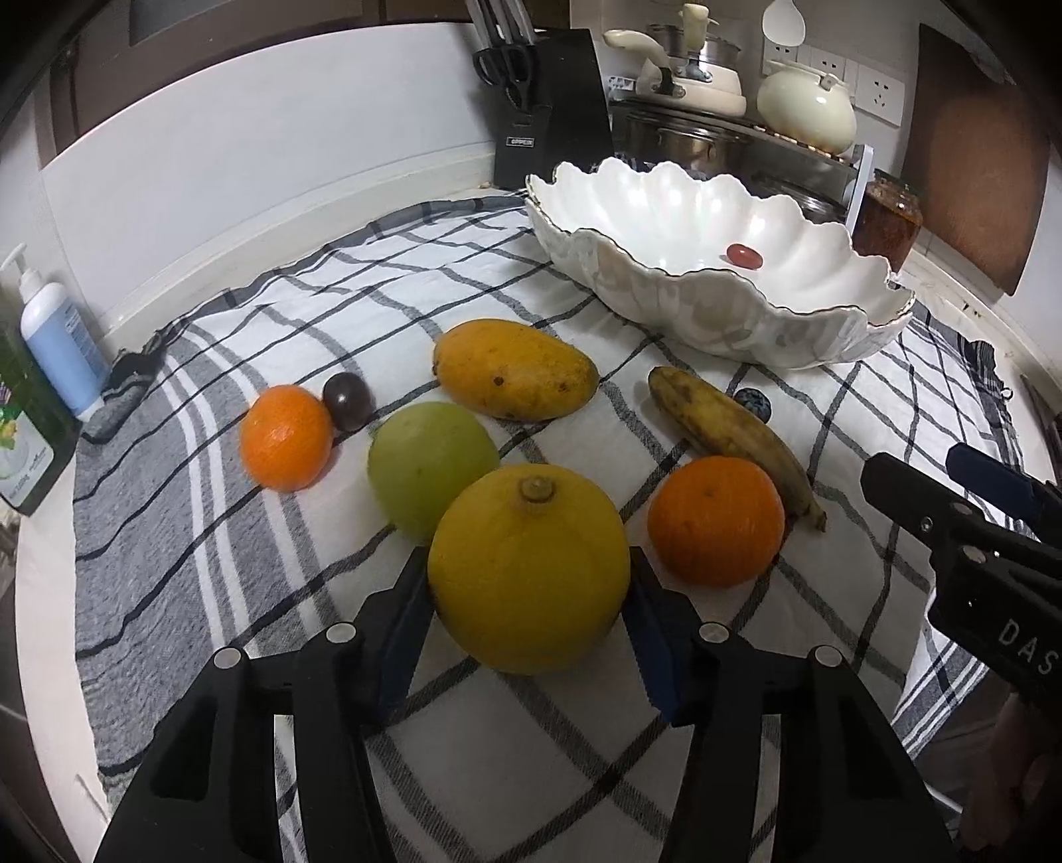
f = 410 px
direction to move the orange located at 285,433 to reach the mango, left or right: right
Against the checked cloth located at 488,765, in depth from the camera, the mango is farther.
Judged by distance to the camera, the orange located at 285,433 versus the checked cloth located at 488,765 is farther.
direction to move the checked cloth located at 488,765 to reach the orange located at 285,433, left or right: left
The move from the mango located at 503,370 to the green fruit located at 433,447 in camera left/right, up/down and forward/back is 2.0 cm left, 3.3 cm down and 3.8 cm back.
